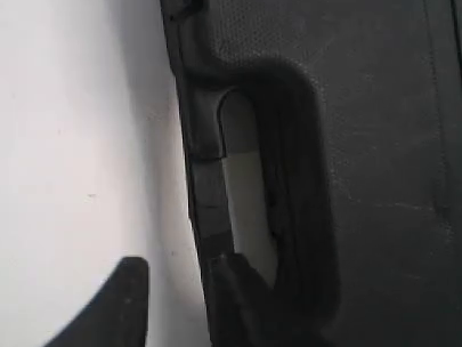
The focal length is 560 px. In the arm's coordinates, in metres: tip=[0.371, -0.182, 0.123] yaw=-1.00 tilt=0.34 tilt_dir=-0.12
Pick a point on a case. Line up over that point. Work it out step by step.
Case: at (388, 148)
Spot straight below the gripper: (115, 206)
Error right in the image ≈ 0.105 m
Error up in the image ≈ 0.030 m
Image right, in the arm's axes = (cos(yaw), sin(yaw)) = (cos(-1.00), sin(-1.00)) = (0.540, -0.841)
Image up, in the arm's axes = (-sin(yaw), cos(yaw)) = (0.841, 0.540)
Move = error right × image right + error up × image up = 0.105 × (0.540, -0.841) + 0.030 × (0.841, 0.540) = (0.082, -0.072) m
New position = tip + move = (0.371, -0.182) + (0.082, -0.072) = (0.453, -0.254) m
Distance to move = √(0.082² + (-0.072)²) = 0.109 m
Already lined up (within 0.02 m)? 0.109 ≥ 0.02, so no
